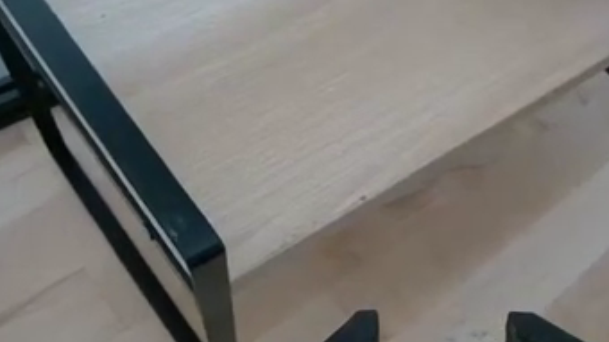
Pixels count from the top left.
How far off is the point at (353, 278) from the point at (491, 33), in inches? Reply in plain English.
The estimated distance from the point at (353, 278) to the point at (491, 33) is 6 in.
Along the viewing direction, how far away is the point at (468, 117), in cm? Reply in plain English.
The camera sees the point at (468, 117) at a depth of 23 cm.
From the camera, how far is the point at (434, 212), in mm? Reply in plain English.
The camera is separated from the point at (434, 212) by 380 mm.
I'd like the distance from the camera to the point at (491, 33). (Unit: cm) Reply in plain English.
Seen from the camera, the point at (491, 33) lies at a depth of 27 cm.
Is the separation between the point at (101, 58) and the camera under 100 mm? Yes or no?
No
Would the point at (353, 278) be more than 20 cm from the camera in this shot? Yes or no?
Yes
